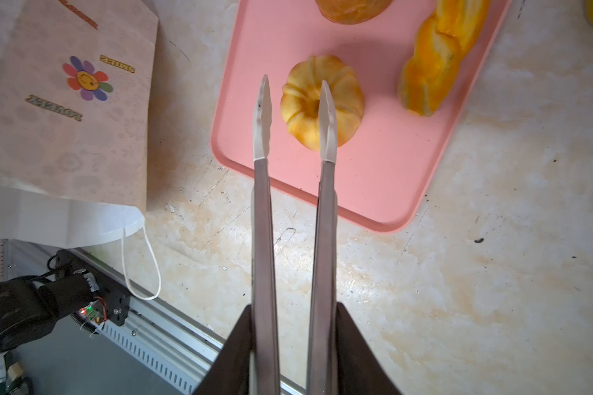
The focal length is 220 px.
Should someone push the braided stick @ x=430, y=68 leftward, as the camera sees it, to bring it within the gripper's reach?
yes
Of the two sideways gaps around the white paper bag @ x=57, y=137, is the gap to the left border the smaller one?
yes
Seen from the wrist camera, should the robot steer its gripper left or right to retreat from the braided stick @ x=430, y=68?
left
